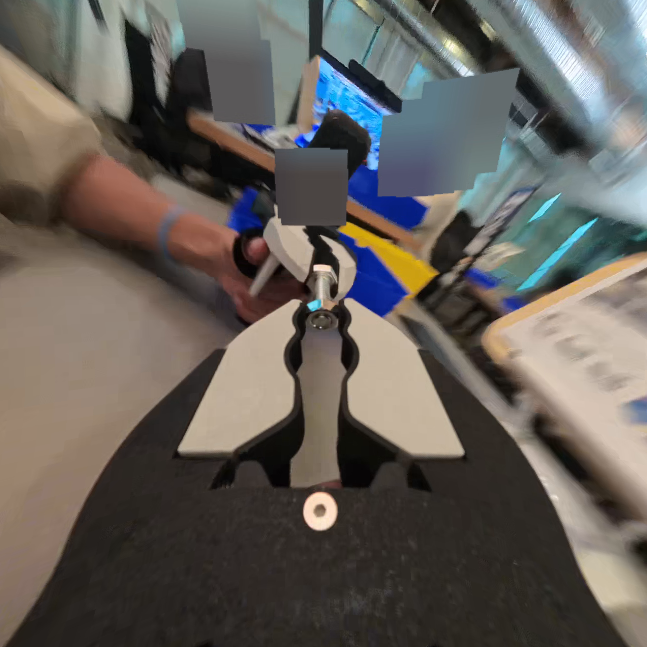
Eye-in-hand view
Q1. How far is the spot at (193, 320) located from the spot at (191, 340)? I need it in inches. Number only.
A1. 1.3

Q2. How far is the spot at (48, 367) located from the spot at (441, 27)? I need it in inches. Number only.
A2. 209.3

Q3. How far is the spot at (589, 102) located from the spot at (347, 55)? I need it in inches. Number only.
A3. 126.6

